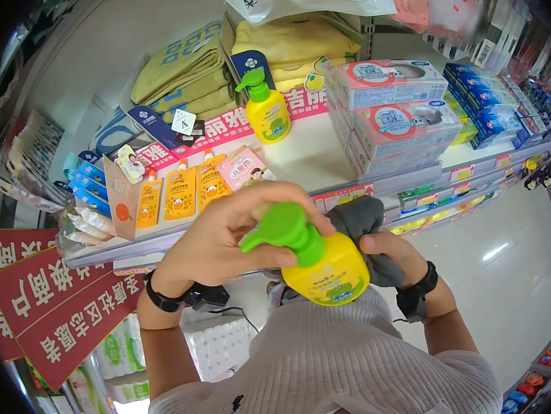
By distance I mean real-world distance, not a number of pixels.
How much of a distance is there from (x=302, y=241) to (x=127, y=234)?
1.416 feet

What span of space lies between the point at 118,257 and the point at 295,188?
22.28 inches

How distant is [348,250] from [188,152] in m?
0.39

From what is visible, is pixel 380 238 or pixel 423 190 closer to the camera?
pixel 380 238

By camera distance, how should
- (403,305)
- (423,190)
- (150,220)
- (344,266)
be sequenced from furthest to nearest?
(423,190)
(150,220)
(403,305)
(344,266)

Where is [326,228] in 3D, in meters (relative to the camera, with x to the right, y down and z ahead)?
(0.036, 0.015, 0.146)

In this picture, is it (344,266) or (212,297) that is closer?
(344,266)

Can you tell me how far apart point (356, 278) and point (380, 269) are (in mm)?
32

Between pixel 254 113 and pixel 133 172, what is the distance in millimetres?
306

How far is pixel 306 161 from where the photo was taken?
36.3 cm

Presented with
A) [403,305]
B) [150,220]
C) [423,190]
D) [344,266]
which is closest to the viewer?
[344,266]

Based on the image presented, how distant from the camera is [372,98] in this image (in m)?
0.22

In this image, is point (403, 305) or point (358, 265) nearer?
point (358, 265)

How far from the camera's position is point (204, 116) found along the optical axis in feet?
1.10

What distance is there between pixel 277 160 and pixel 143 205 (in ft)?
1.03

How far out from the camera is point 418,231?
3.607ft

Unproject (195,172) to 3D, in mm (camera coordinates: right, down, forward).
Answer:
(-161, -70, 405)

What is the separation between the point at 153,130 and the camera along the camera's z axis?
0.33 m

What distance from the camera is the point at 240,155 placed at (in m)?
0.35

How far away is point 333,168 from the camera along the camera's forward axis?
0.35 meters

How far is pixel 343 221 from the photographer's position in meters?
0.17

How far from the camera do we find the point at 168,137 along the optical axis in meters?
0.36

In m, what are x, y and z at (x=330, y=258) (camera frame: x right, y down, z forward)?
(0.041, 0.039, 0.153)
